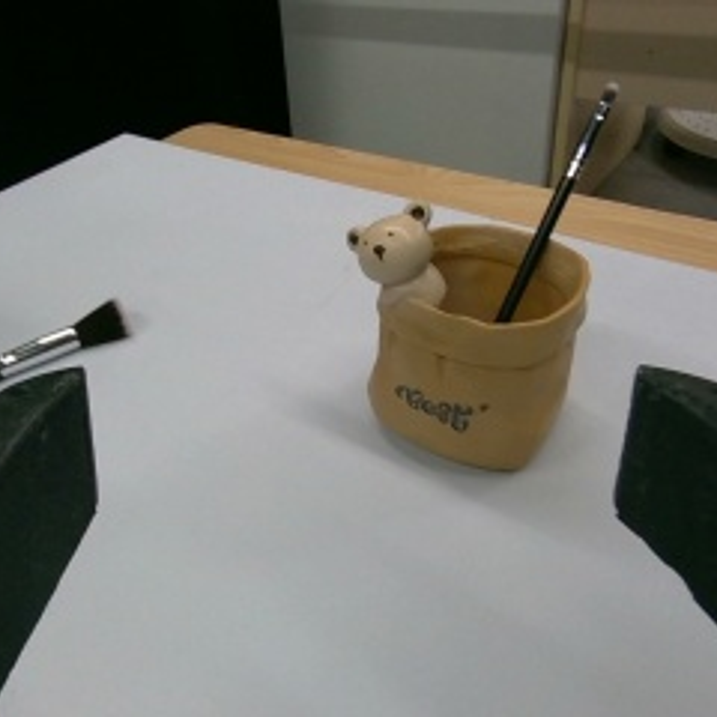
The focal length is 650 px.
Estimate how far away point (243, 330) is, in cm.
37.0
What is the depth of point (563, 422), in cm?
28.5
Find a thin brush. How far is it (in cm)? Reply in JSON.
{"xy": [560, 186], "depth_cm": 25.1}
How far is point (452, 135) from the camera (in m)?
1.550
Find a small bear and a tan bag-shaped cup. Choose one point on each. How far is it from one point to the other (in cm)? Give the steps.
Small bear: at (389, 261), depth ~ 22.9 cm
Tan bag-shaped cup: at (473, 365), depth ~ 23.4 cm
Gap across the image ~ 4.8 cm
Depth gap = 23.4 - 22.9 = 0.5 cm
Total distance = sqrt(gap across the image**2 + depth gap**2) = sqrt(4.8**2 + 0.5**2) = 4.8 cm
